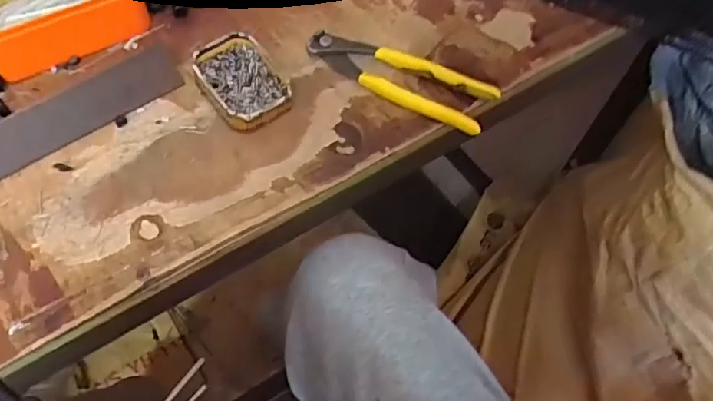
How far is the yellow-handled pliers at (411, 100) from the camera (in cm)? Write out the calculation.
Edge pixels: (307, 51), (478, 123)
True size parallel to the image plane ≈ 15.8 cm
Apparent size = √((478 - 307)² + (123 - 51)²) = 186 px
Focal length ≈ 540 px
Depth = focal length · true size / apparent size = 540 · 15.8 / 186 = 45.9 cm
